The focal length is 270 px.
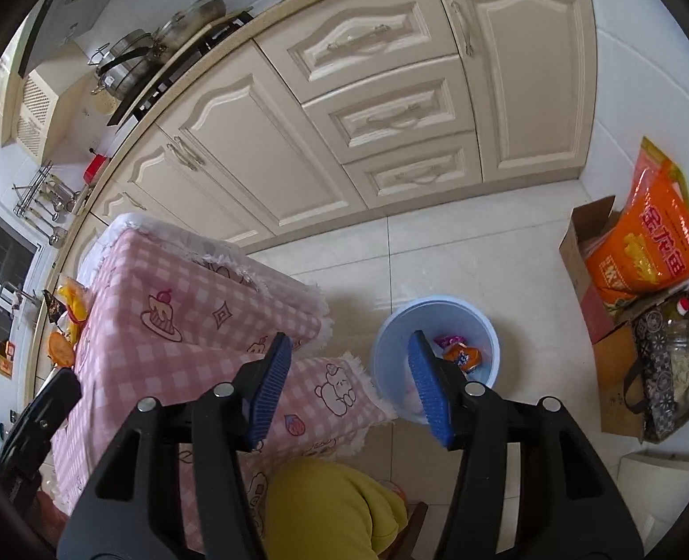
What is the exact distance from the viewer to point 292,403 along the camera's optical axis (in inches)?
9.95

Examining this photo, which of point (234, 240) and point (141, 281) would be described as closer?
point (141, 281)

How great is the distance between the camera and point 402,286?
0.850 m

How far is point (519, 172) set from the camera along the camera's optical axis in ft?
2.279

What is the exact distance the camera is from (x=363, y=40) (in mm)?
410

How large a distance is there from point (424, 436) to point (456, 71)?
912mm

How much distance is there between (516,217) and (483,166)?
20.8 cm

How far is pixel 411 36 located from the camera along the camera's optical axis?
389 millimetres

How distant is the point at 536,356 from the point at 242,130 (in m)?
1.007

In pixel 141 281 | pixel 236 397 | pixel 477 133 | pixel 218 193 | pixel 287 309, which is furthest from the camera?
pixel 218 193

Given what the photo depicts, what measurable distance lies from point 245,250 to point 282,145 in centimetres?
64.0

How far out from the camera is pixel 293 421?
0.237 m

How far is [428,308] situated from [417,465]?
1.459 feet

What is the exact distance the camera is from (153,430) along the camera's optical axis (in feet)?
0.181

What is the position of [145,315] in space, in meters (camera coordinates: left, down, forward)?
(0.164, 0.031, 0.181)

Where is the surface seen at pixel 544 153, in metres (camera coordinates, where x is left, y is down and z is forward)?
(-0.618, -0.382, 0.610)

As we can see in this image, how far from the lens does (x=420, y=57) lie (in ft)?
1.423

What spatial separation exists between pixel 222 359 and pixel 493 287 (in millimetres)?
735

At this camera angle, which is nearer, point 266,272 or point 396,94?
point 266,272

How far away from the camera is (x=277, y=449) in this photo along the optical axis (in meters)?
0.221

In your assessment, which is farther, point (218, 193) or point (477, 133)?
point (218, 193)

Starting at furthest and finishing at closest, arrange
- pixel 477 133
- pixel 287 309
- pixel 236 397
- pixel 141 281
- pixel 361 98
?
pixel 477 133
pixel 361 98
pixel 287 309
pixel 141 281
pixel 236 397

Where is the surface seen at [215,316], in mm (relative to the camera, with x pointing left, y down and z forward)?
(138, 40, 270)
